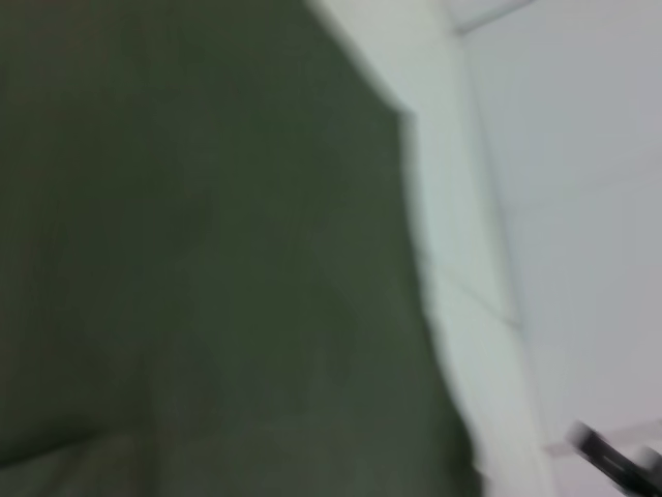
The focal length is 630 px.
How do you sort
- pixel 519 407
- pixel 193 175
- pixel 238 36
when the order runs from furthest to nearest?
pixel 519 407, pixel 238 36, pixel 193 175

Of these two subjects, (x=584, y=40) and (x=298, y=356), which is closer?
(x=298, y=356)

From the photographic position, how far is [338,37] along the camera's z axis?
0.59 meters

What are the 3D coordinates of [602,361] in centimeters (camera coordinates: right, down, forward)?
(39.0, 15.3, 89.0)

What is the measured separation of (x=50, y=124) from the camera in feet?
0.84

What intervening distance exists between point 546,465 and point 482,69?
2.236 ft

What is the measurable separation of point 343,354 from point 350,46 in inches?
12.94

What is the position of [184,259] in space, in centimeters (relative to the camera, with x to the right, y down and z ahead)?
(-6.8, 0.3, 31.0)

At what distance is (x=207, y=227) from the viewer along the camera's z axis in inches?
13.11

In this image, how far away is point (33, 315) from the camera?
22.7 centimetres

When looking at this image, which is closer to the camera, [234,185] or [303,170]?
[234,185]

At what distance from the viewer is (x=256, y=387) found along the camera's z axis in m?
0.33

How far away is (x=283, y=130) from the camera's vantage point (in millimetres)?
441

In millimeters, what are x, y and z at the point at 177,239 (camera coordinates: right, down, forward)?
(-72, -6, 309)

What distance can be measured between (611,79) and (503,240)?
30.6 cm

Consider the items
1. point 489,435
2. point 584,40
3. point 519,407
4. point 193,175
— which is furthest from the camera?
point 584,40

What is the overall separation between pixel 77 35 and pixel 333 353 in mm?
237

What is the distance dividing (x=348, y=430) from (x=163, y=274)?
17.2 centimetres

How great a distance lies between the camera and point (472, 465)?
1.853 ft

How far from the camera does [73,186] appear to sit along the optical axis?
0.26 meters

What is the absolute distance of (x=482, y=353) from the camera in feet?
2.39

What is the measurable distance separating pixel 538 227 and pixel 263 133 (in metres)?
0.70

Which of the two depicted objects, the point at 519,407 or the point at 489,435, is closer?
the point at 489,435
